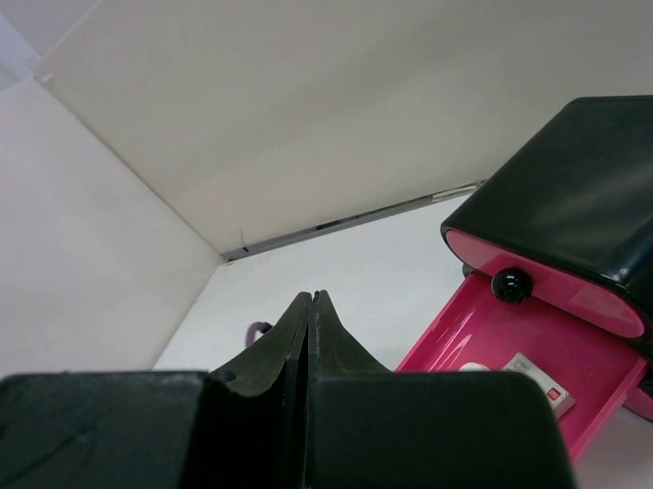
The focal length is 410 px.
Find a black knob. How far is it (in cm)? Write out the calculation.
Position in the image: (510, 286)
Edges: (511, 268), (511, 303)
Apparent span = 303 - 268 = 35 px
Real span ≈ 2.7 cm
Distance = focal length * real span / apparent span = 410 * 2.7 / 35 = 31.6 cm
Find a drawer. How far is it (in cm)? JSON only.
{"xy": [510, 346], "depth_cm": 37.2}
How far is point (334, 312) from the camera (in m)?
0.12
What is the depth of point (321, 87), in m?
0.69
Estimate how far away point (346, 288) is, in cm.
69.2
